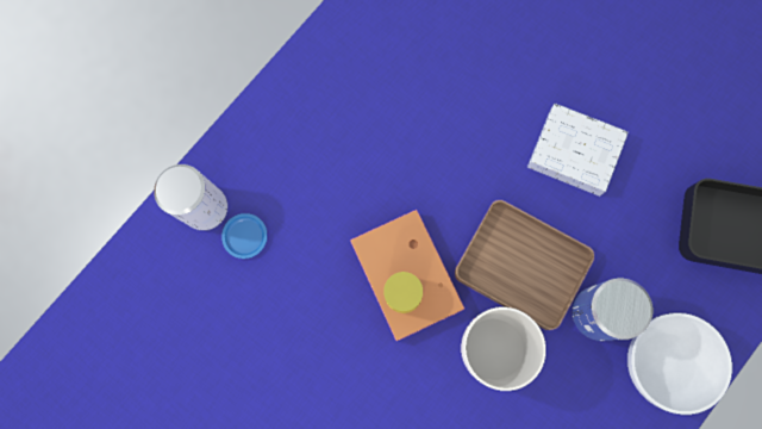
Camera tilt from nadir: 11 deg
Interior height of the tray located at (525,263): 2.0 cm
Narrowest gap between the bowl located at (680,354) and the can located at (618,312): 0.8 cm
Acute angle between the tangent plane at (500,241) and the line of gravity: 90 deg
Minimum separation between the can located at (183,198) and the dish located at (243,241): 0.9 cm
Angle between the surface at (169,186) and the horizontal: 0 deg
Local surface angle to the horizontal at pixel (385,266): 0 deg
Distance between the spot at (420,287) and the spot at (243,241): 27.1 cm
